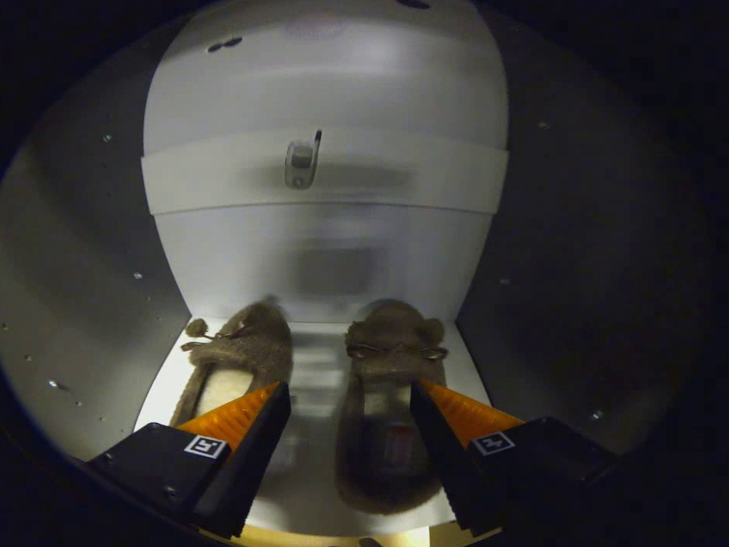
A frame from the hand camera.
the surface at (471,290) observed depth - 28.1cm.
depth reading for the small fitting seen at (301,160) - 18.5cm.
less depth (the shelf seen at (316,365) vs the surface at (546,237)) - The surface at (546,237).
the surface at (447,234) compared to the surface at (470,304), nearer - The surface at (447,234).
depth of the surface at (220,436) - 6.9cm.
more distant of the surface at (196,264) / the surface at (490,392) - The surface at (196,264).
the shelf seen at (316,365) to the small fitting seen at (301,160) straight line - 22.3cm.
